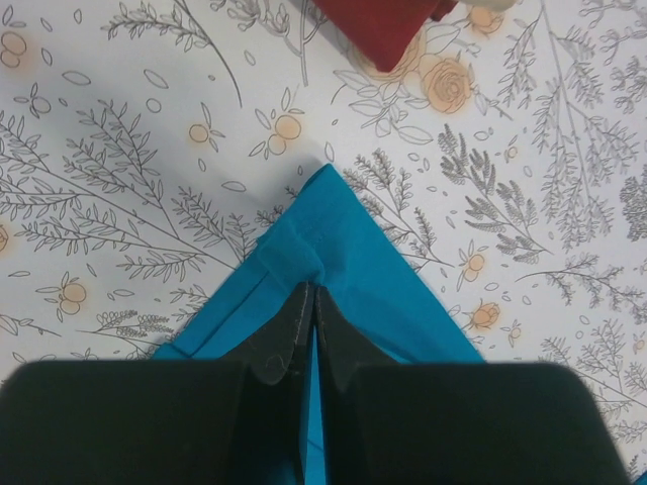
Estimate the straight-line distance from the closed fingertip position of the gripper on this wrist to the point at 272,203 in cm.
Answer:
6.8

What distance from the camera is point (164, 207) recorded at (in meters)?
0.189

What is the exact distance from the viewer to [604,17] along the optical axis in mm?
218

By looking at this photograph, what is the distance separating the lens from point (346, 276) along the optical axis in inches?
8.65

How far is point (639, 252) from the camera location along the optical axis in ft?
0.887

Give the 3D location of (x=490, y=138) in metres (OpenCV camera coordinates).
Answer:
(0.098, -0.060, 0.221)

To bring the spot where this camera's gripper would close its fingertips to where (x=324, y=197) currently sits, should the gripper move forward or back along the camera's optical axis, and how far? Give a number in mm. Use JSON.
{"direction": "forward", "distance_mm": 53}

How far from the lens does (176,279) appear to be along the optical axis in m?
0.200

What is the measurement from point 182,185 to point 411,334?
0.508ft

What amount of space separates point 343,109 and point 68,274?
15.5cm

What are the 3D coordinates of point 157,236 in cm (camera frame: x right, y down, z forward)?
(-7.7, -0.4, 19.2)

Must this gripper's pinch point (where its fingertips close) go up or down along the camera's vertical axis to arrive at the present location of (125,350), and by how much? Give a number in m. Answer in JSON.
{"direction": "down", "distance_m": 0.036}

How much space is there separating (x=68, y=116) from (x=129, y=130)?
2.5 centimetres

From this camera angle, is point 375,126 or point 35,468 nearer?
point 35,468

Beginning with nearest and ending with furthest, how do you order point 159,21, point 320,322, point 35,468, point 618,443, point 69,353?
point 35,468
point 320,322
point 159,21
point 69,353
point 618,443

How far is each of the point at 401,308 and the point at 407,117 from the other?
108mm

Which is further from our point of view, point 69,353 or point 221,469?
point 69,353

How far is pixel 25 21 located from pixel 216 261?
0.127 metres

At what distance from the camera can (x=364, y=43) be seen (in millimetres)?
169

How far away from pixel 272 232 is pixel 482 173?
12.5 cm

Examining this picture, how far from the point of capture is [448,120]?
0.212 meters

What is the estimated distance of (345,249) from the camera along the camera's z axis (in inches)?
8.48

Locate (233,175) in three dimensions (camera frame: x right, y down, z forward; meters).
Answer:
(-0.040, -0.035, 0.193)

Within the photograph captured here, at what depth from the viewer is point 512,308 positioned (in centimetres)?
25.6

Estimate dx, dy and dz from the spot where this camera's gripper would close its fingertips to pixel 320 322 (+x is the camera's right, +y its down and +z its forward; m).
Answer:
(0.003, 0.002, -0.046)

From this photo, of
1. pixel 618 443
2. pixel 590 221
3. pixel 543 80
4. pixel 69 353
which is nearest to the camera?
pixel 69 353

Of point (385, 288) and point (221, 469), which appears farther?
point (385, 288)
